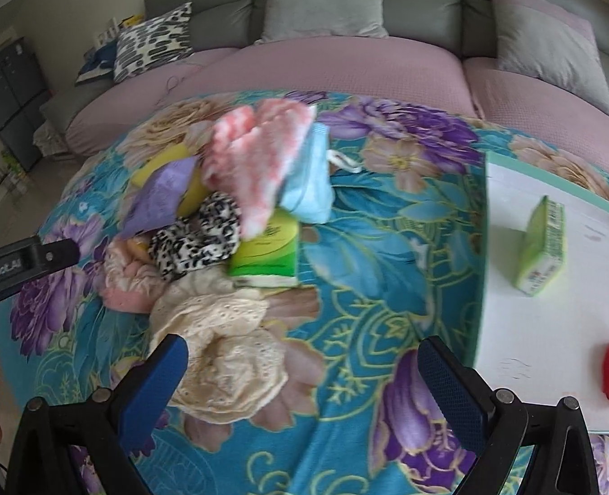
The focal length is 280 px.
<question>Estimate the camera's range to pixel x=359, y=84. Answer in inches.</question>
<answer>15.9 in</answer>
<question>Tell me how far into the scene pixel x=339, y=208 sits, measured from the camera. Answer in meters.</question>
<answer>0.234 m</answer>
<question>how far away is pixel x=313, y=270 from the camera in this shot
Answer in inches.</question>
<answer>8.0 in</answer>
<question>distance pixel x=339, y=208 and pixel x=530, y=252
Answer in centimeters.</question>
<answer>16.1 cm</answer>
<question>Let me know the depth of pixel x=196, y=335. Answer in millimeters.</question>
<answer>142 mm</answer>
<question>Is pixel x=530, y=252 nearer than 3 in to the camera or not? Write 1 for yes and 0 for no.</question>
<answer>0</answer>
